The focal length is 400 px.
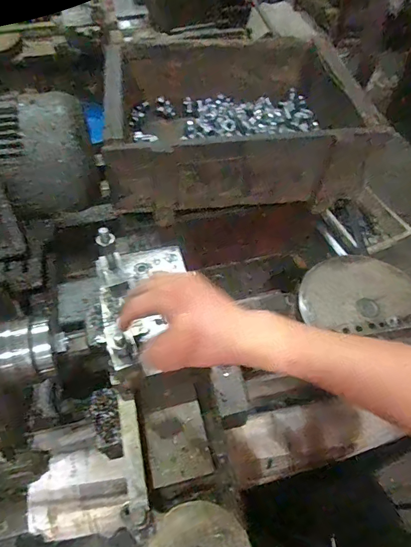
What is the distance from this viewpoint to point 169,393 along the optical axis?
467mm

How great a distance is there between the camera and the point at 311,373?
1.035ft

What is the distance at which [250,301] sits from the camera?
23.15 inches

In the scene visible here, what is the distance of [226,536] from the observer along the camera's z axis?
1.200ft

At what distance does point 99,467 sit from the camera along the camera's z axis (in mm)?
546

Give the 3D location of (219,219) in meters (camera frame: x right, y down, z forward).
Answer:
(0.025, -0.100, 0.734)

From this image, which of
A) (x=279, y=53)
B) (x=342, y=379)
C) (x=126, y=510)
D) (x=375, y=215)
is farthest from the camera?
(x=375, y=215)

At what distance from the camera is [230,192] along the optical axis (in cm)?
61.0

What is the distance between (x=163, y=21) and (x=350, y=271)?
3.234 ft

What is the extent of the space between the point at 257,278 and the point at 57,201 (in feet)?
1.263

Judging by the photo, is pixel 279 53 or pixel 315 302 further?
pixel 279 53

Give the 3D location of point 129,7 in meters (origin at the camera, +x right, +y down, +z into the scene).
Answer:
(-0.225, -0.792, 1.176)

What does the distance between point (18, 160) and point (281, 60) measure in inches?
19.59

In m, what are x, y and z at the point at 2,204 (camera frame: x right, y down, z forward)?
(-0.289, -0.099, 0.563)

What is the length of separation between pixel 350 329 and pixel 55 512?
0.459 m

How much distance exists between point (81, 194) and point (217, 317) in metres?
0.437

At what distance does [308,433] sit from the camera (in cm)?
57.6

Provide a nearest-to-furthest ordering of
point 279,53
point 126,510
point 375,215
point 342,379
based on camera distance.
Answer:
1. point 342,379
2. point 126,510
3. point 279,53
4. point 375,215

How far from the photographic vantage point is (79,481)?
52.9 cm

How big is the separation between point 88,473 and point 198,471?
0.208 m

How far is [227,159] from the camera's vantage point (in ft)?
1.931

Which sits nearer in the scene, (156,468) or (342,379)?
(342,379)

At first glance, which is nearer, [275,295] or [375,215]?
[275,295]
